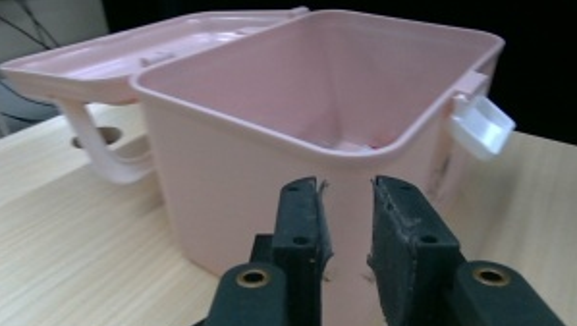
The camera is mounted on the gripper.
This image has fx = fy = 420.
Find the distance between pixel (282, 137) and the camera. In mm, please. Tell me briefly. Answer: From the viewpoint of this photo, pixel (282, 137) is 171 mm away.
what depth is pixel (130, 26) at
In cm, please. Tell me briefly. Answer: Measured from the camera, pixel (130, 26) is 138.5 cm away.
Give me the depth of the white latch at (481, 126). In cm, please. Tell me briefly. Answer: The white latch at (481, 126) is at a depth of 21.9 cm.
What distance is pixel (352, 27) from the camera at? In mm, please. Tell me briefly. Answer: In this image, the depth of pixel (352, 27) is roughly 363 mm.
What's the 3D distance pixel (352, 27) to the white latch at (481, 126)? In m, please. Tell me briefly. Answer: The actual distance between pixel (352, 27) and the white latch at (481, 126) is close to 0.180 m.
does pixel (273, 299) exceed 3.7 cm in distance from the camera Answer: Yep
